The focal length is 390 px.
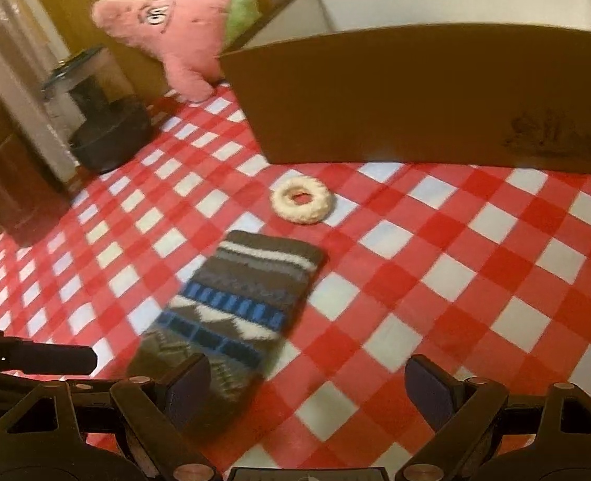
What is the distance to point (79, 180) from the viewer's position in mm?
512

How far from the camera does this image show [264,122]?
32.2 cm

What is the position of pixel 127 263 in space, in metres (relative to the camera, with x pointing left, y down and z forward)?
(0.159, 0.020, 0.346)

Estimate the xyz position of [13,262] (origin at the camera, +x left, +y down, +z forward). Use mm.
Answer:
(390, 23, 437)

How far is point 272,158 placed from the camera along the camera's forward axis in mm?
355

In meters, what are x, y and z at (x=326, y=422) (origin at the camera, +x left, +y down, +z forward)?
(-0.017, 0.099, 0.197)

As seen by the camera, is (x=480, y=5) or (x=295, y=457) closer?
(x=295, y=457)

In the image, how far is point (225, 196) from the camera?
357 millimetres

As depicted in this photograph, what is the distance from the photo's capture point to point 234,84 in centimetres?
29.8

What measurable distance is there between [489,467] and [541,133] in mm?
256

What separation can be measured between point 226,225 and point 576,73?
0.961 ft

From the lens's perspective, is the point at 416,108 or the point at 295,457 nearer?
the point at 295,457

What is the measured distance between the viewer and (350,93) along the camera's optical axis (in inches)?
10.62

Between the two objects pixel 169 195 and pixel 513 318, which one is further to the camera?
pixel 169 195

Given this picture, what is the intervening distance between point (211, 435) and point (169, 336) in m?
0.072

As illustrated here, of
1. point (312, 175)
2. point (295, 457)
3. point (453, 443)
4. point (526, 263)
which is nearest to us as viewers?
point (453, 443)

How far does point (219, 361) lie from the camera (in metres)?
0.221

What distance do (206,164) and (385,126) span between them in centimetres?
20.2

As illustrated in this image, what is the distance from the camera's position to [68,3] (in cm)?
42.8

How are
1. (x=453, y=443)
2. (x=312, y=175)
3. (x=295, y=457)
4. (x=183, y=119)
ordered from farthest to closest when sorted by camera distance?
1. (x=183, y=119)
2. (x=312, y=175)
3. (x=295, y=457)
4. (x=453, y=443)

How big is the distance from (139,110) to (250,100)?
25.2 cm

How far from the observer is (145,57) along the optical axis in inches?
21.41

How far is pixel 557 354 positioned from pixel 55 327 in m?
0.404
